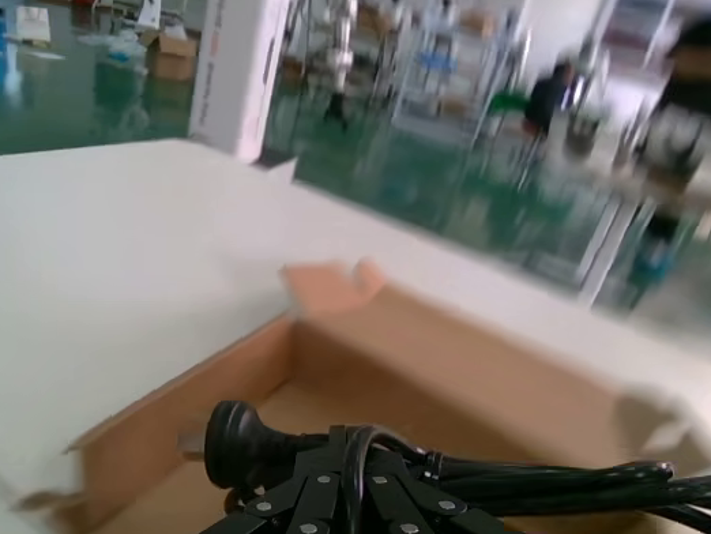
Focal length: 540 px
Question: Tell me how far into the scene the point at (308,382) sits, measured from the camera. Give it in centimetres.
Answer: The point at (308,382) sits 37.1 centimeters from the camera.

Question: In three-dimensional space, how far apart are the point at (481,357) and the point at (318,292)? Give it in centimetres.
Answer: Measured point to point, the point at (481,357) and the point at (318,292) are 15.7 centimeters apart.

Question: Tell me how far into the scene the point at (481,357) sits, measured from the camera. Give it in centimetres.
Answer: Looking through the camera, the point at (481,357) is about 47.0 centimeters away.

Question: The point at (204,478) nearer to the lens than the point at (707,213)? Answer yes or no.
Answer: yes

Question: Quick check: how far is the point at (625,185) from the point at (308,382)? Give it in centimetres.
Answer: The direct distance between the point at (625,185) and the point at (308,382) works out to 158.6 centimeters.

